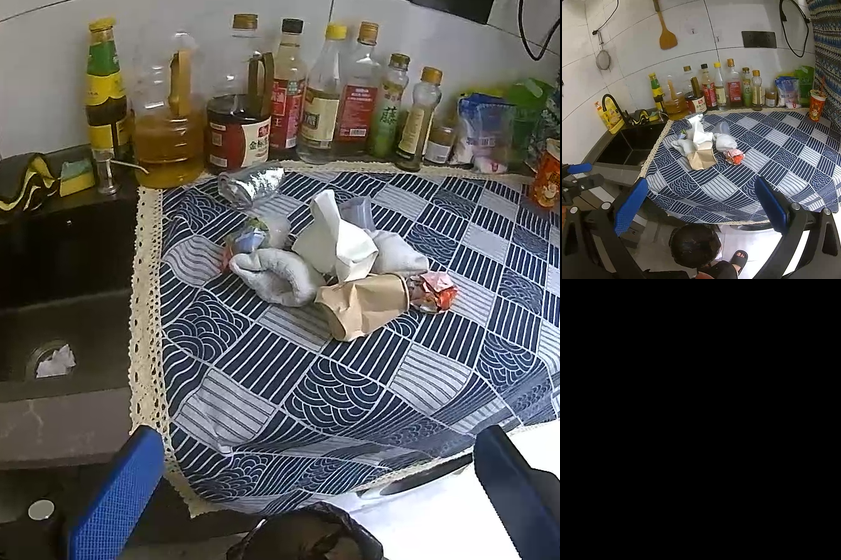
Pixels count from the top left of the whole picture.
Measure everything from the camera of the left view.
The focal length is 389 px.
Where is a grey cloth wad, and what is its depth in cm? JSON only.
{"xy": [276, 274], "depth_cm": 39.7}
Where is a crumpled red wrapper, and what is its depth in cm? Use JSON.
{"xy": [433, 293], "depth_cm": 42.2}
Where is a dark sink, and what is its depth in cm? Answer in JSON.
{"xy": [6, 293], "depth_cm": 53.1}
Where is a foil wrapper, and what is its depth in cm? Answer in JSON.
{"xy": [251, 183], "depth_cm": 47.9}
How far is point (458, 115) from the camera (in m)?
0.660
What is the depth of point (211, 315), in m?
0.389
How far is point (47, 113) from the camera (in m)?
0.453
